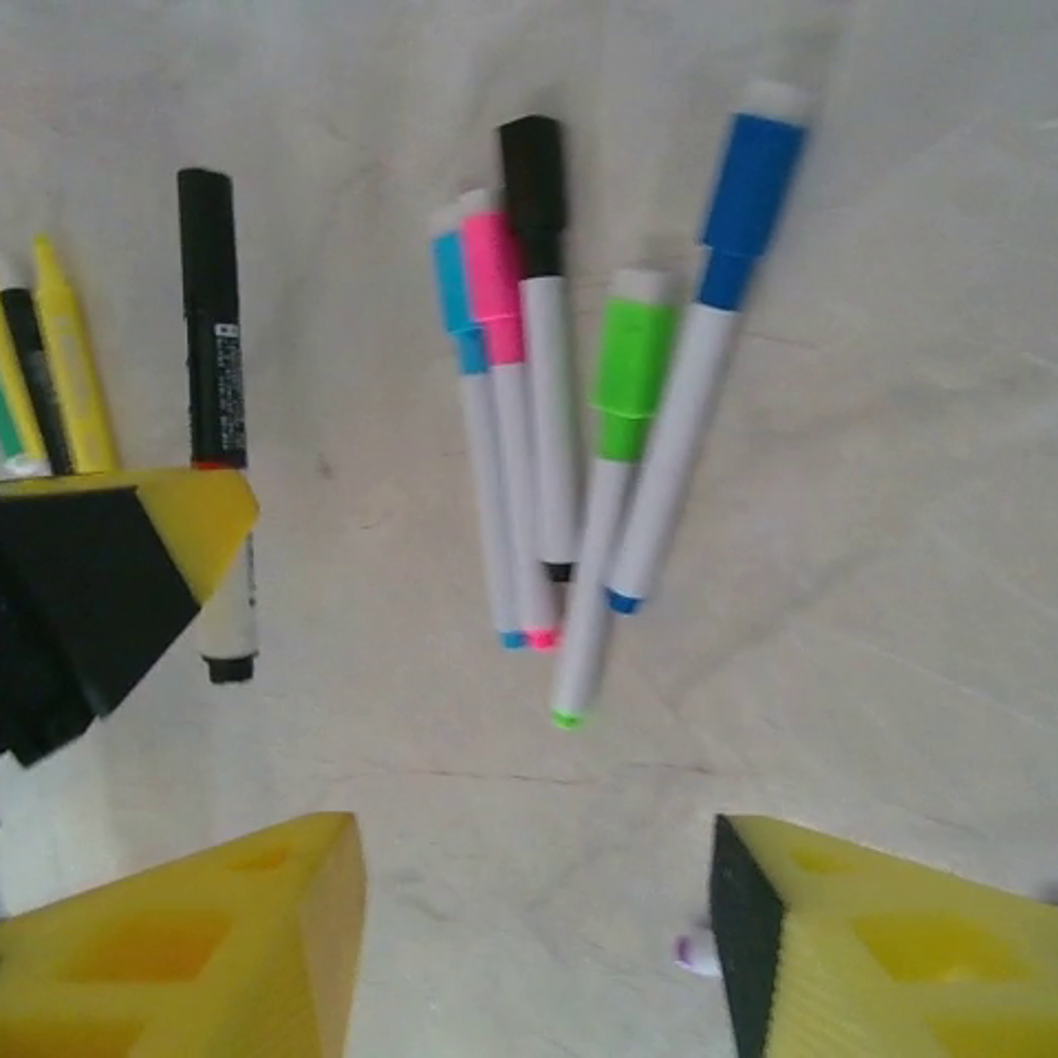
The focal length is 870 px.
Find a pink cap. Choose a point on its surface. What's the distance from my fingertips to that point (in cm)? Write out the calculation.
Where the fingertips would meet: pixel (539, 858), depth ≈ 9.3 cm
Pink cap: pixel (488, 247), depth ≈ 20.3 cm
Forward = object depth - fingertip depth = 20.3 - 9.3 = 11.0 cm
Right of the fingertips ≈ -1.0 cm
Down from the fingertips ≈ -10.2 cm
Total distance = √(forward² + right² + down²) = √(11.0² + (-1.0)² + (-10.2)²) = 15.0 cm
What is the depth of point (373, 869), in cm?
30.8
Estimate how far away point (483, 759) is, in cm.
25.7
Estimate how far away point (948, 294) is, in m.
0.152
